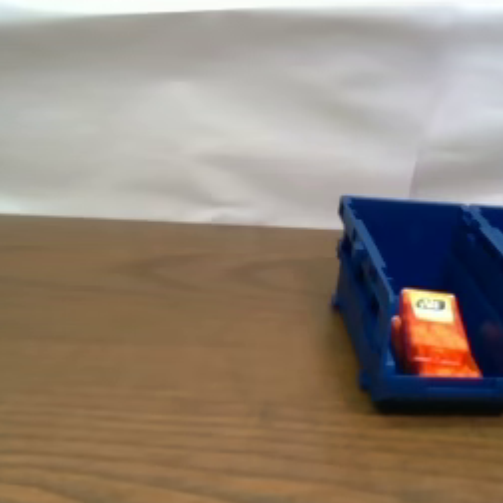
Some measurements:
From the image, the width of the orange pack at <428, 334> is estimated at 4.3 cm.
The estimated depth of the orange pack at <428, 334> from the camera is 39.6 cm.
